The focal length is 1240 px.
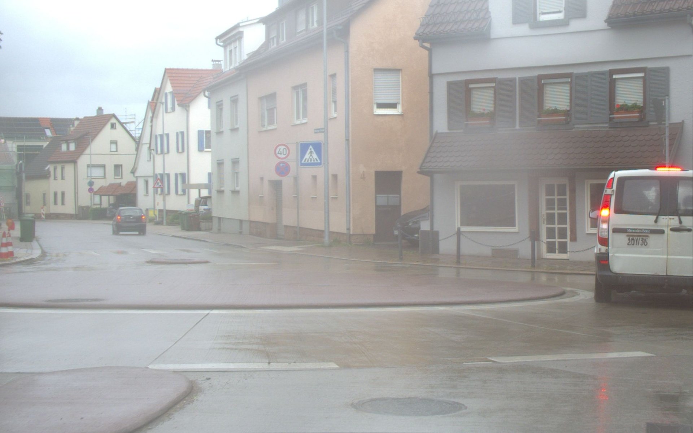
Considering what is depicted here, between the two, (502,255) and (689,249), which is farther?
(502,255)

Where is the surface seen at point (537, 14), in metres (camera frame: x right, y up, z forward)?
(4.67, 4.74, 29.82)

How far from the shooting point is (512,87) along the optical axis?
100.0 feet

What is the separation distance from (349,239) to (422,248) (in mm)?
5432

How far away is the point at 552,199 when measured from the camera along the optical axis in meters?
30.0

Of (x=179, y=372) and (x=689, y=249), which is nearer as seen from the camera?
(x=179, y=372)

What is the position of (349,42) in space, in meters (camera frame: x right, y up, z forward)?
(0.16, 5.37, 39.29)

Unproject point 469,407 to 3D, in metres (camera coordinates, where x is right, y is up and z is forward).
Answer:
(0.92, -1.42, 9.02)

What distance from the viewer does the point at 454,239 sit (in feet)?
104

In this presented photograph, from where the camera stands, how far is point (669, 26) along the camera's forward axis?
91.4 feet

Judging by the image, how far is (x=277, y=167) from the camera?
163 ft

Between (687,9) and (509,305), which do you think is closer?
(509,305)

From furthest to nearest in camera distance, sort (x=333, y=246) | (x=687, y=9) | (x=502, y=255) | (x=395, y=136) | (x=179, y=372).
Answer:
(x=333, y=246) → (x=395, y=136) → (x=502, y=255) → (x=687, y=9) → (x=179, y=372)

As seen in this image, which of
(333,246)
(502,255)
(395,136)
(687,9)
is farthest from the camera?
(333,246)

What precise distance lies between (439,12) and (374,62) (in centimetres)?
1193

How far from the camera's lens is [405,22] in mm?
38573

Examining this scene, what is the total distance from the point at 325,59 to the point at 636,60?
15.9 metres

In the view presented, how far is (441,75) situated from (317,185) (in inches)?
507

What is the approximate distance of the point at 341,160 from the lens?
4053 cm

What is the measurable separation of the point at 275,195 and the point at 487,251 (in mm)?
20075

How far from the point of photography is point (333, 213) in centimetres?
4177

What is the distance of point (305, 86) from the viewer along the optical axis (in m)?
45.2

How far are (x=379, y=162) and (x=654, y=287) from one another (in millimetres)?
28324
